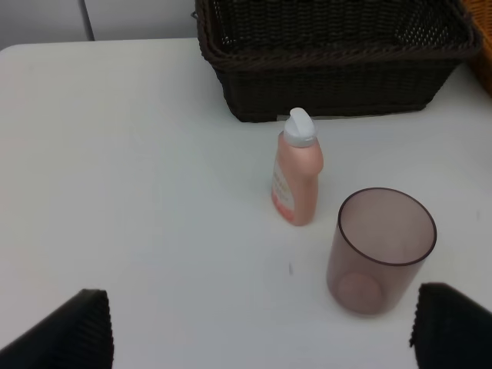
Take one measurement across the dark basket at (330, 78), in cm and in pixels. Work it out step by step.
Physical span: about 25.9 cm
Edges: (208, 61), (461, 61)
Span in the image = 461 - 208 = 253 px
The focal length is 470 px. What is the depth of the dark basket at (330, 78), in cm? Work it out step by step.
Depth = focal length * physical span / span in the image = 470 * 25.9 / 253 = 48.1 cm
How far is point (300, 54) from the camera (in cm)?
47.4
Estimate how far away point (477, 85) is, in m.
0.607
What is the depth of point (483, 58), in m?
0.585
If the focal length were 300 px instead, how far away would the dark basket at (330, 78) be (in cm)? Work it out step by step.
Depth = focal length * physical span / span in the image = 300 * 25.9 / 253 = 30.7 cm
